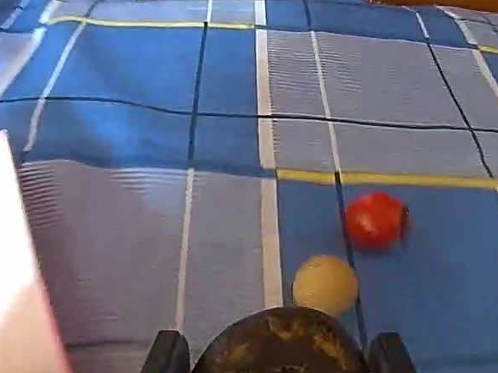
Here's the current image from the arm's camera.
To get the red fruit seen at x=376, y=220 out of the picture by the longest sideways route, do I slide it left or right?
Answer:
left
Would taping a card over the right half of the image leave the red fruit seen at x=376, y=220 mostly uncovered?
Answer:
no
